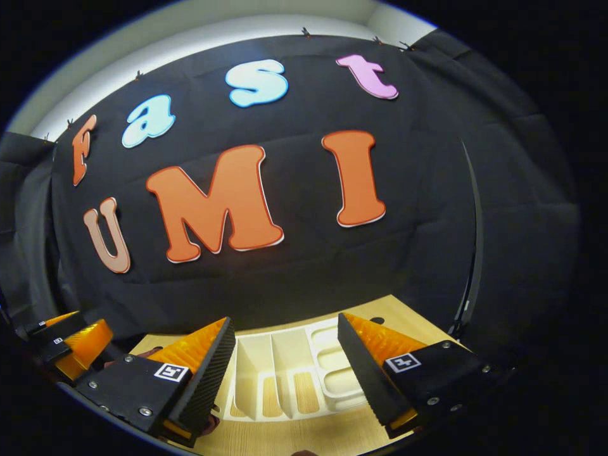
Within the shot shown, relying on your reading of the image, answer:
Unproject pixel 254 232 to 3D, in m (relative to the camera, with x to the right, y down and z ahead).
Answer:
(-0.126, 0.014, 0.509)

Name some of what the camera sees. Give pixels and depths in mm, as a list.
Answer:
- white bookshelf [287, 373]: 388 mm

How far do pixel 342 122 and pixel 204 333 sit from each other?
609mm

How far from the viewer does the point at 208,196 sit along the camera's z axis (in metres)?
0.47

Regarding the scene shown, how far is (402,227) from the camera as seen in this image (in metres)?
0.60

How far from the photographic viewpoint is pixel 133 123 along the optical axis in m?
0.39

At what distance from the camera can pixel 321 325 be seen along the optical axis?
15.57 inches

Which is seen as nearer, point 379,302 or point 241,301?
point 241,301

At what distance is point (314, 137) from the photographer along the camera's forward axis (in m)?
0.50

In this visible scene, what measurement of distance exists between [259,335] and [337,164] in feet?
1.67

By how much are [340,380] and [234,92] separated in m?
0.81

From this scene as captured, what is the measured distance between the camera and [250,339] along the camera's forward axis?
1.242ft

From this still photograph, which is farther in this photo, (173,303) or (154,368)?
(173,303)

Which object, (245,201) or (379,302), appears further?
(379,302)

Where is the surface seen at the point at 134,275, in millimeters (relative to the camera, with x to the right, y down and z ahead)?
(-552, 177, 483)

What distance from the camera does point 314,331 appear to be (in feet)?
1.26

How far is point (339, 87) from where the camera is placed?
0.49 meters

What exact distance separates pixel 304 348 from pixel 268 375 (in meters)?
0.15
